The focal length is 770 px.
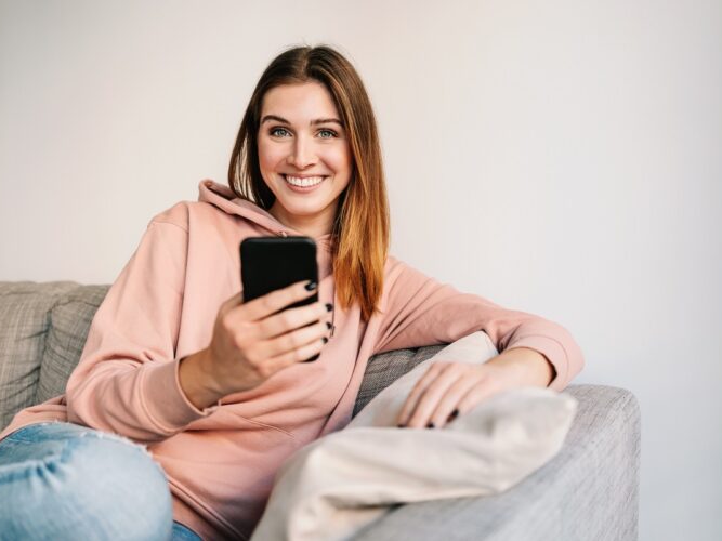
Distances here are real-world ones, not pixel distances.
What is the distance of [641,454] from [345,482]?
3.10ft

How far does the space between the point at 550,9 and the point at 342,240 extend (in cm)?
66

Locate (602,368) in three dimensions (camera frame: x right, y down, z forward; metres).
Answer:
(0.47, 0.19, 1.51)

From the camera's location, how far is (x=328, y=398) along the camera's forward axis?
48.7 inches

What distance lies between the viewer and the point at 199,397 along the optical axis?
2.85 feet

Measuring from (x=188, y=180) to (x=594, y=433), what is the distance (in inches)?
53.2

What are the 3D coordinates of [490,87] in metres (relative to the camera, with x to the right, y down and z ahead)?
(0.27, -0.39, 1.62)

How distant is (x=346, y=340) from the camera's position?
1293 millimetres

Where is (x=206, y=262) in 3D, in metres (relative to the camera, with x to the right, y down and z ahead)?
(-0.25, -0.01, 1.24)

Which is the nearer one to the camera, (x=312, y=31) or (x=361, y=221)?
(x=361, y=221)

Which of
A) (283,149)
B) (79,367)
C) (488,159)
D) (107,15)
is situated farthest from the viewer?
(107,15)

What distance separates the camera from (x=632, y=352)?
1489 mm

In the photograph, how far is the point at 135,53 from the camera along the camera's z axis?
6.97 feet

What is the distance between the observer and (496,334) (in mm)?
1232

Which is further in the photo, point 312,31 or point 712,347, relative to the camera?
point 312,31

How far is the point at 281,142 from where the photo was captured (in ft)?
4.42

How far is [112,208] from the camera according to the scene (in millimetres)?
2171

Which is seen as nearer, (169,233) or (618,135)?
(169,233)

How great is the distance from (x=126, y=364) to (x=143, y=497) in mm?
299

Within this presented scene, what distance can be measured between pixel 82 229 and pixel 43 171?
24 centimetres

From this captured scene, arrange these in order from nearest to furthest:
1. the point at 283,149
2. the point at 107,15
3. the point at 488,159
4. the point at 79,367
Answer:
the point at 79,367, the point at 283,149, the point at 488,159, the point at 107,15

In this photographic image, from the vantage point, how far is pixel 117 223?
2.17m

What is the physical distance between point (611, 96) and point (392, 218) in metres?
0.53
